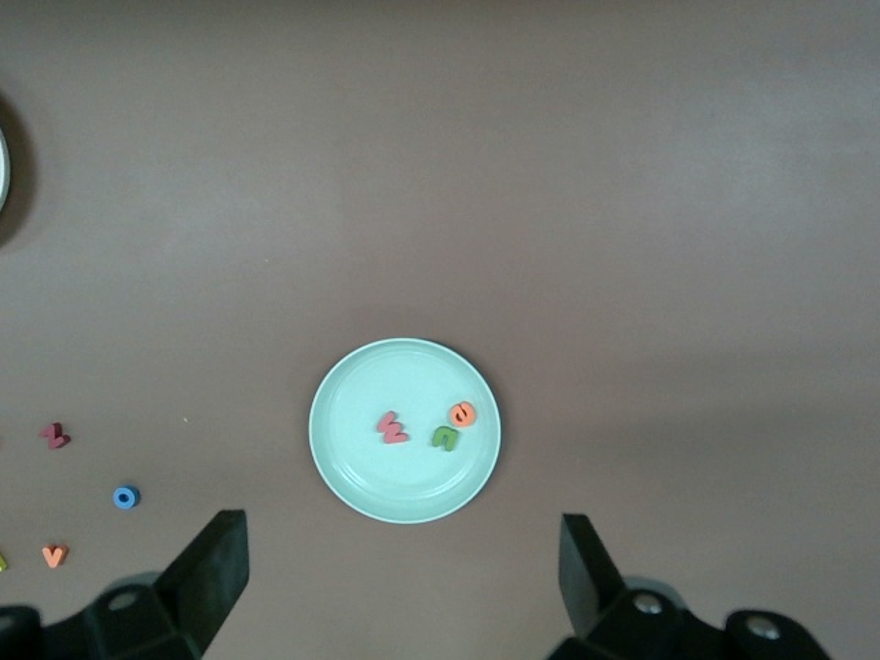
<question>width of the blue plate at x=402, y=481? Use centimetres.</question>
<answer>approximately 19.7 centimetres</answer>
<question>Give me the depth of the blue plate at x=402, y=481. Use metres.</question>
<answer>approximately 0.576 metres</answer>
